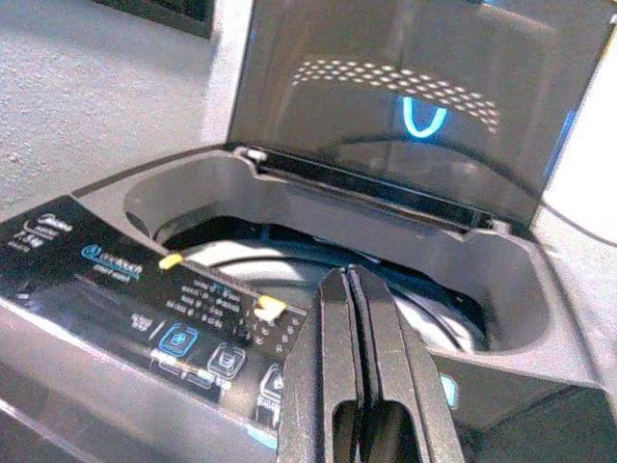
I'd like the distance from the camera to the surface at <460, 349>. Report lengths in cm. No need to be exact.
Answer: 45 centimetres
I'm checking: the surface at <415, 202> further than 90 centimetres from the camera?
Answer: No
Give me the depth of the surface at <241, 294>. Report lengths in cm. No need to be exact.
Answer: 25 centimetres
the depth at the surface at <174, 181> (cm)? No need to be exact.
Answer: 45 centimetres
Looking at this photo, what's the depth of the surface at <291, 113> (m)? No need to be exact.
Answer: 0.53 metres
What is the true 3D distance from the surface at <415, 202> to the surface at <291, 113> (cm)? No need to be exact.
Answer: 20 centimetres
